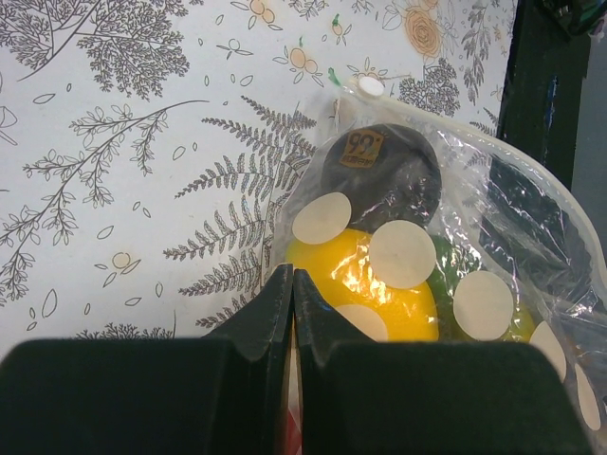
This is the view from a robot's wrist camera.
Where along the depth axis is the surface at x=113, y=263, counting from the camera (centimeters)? 16.5 cm
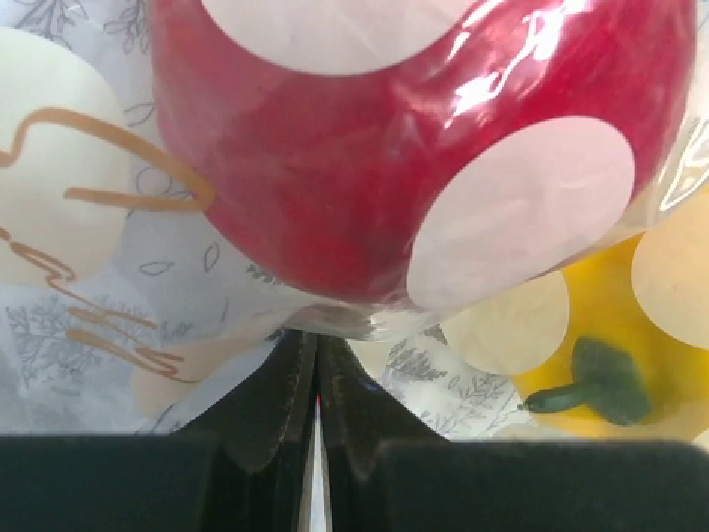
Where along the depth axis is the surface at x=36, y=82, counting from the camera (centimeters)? 10.1 cm
